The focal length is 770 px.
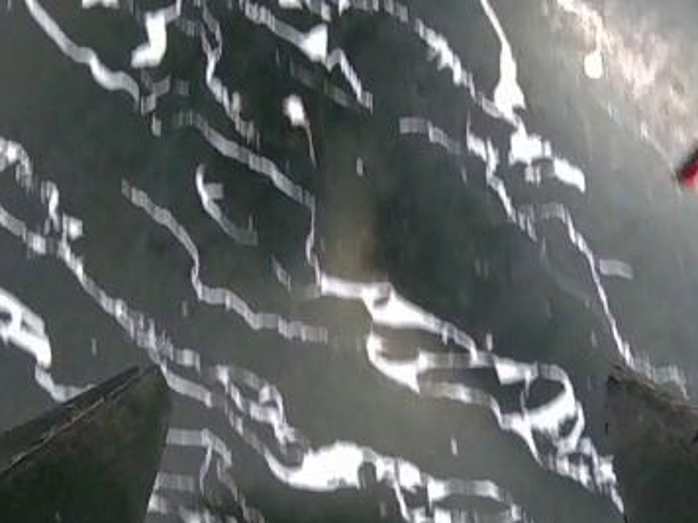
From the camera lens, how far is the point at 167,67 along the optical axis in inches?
9.46

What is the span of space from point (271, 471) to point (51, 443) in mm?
173

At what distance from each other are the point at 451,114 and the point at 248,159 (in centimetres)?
6.5

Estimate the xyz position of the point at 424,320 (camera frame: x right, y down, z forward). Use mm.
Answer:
(25, 19, 249)

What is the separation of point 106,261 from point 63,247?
1.5cm

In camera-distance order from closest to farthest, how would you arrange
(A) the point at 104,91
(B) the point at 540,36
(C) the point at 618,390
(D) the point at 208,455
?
(C) the point at 618,390, (B) the point at 540,36, (A) the point at 104,91, (D) the point at 208,455

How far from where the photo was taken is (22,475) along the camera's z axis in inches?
3.71

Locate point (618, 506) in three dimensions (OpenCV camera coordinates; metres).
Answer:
(0.094, 0.085, 0.257)

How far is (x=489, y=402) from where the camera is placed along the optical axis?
0.832ft

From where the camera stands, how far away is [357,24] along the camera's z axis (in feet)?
0.76

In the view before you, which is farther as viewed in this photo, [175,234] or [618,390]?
[175,234]

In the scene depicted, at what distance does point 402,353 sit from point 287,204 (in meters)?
0.06

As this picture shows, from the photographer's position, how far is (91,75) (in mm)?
244

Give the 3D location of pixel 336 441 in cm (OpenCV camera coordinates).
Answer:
(-0.4, 6.3, 26.4)

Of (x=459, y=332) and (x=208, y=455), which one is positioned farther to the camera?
(x=208, y=455)

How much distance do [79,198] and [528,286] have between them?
148mm

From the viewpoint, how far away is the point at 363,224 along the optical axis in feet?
0.80

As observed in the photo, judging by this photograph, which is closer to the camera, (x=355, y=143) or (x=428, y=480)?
(x=355, y=143)

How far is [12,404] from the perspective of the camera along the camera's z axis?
0.28 m

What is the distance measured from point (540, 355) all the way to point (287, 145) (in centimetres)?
10.6

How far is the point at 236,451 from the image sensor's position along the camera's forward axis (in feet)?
0.88

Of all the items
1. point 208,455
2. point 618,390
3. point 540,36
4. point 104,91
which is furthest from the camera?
point 208,455

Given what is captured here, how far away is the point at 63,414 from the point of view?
118mm
